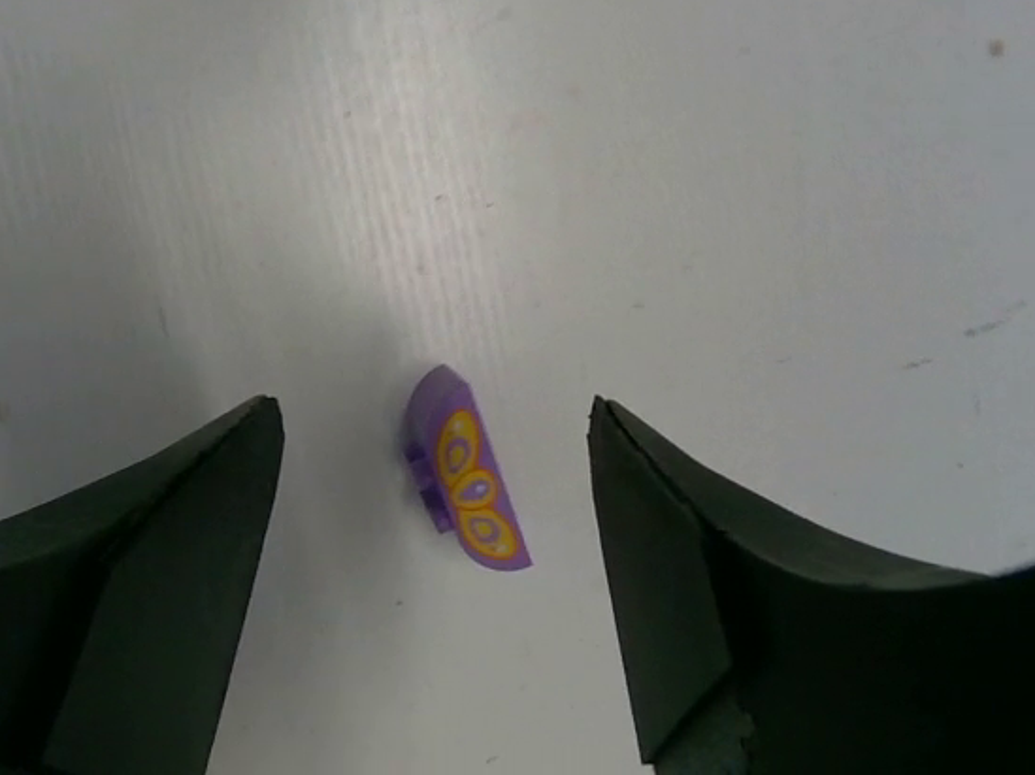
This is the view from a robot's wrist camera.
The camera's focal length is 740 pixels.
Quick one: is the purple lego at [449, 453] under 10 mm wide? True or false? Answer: False.
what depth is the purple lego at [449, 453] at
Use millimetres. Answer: 217 mm.
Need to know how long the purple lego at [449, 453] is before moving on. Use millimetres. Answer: 63 mm.
